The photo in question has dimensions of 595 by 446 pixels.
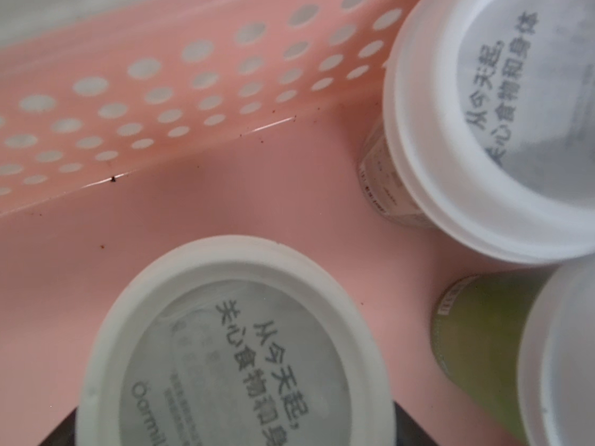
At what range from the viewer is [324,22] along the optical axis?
10.3 centimetres

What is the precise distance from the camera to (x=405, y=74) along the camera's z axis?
93 millimetres

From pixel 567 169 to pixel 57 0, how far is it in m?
0.203

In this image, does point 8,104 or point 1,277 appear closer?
point 8,104

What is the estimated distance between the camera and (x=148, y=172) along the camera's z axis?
0.492 feet

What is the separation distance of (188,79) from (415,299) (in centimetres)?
12.4

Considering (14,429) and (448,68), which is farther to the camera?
(14,429)

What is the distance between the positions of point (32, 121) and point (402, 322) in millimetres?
154

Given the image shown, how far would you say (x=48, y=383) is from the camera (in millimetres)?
139

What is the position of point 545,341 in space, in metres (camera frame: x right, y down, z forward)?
(0.057, 0.026, 0.095)

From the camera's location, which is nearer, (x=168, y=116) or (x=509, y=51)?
(x=509, y=51)

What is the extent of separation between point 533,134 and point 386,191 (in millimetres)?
47

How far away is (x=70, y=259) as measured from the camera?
143 millimetres

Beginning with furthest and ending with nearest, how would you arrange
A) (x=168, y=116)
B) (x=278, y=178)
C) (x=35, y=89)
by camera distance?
(x=278, y=178)
(x=168, y=116)
(x=35, y=89)

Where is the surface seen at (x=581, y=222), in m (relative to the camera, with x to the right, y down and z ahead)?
(0.059, 0.000, 0.087)

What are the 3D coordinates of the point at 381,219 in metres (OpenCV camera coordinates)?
(0.035, -0.002, 0.163)

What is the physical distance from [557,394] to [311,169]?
103mm

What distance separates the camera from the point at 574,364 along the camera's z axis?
9.1 cm

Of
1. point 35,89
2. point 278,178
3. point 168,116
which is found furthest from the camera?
point 278,178

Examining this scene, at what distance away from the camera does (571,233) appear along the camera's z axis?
0.089m

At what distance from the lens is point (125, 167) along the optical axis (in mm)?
147

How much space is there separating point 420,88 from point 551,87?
0.106 ft

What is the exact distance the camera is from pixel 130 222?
0.148 metres
